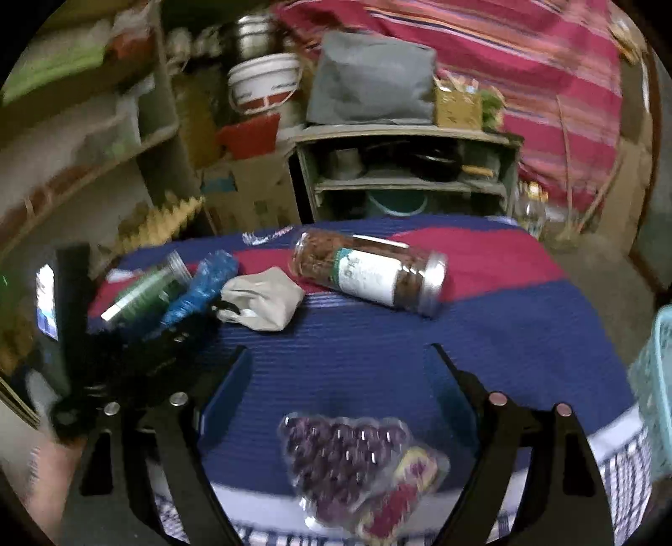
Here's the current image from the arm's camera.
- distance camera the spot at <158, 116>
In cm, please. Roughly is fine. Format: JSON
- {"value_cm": 57}
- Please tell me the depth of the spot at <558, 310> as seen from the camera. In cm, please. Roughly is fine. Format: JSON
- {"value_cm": 19}
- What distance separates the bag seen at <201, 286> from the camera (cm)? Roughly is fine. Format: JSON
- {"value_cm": 25}
